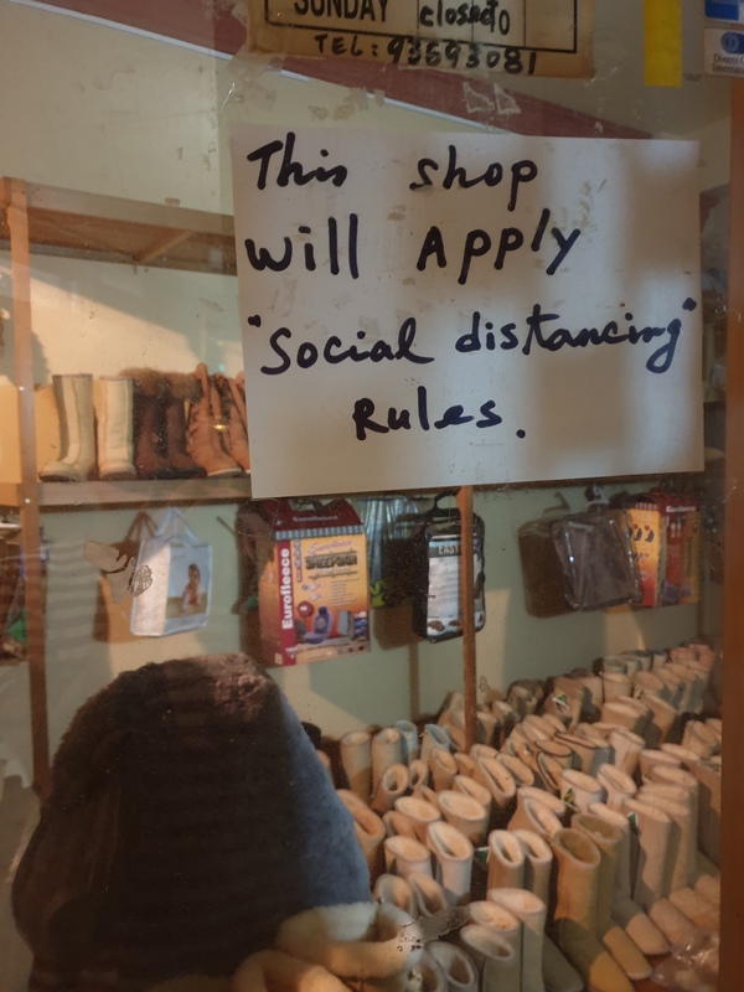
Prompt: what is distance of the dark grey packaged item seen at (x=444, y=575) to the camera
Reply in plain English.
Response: About 7.5 ft from the camera.

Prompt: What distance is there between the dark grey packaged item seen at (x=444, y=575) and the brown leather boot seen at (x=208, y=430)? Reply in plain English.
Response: About 2.6 ft.

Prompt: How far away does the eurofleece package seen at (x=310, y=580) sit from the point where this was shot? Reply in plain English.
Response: About 7.2 ft from the camera.

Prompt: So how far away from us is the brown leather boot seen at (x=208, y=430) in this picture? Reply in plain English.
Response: Roughly 6.4 ft from the viewpoint.

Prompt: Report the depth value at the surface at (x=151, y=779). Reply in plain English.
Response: Depth: 5.8 ft.

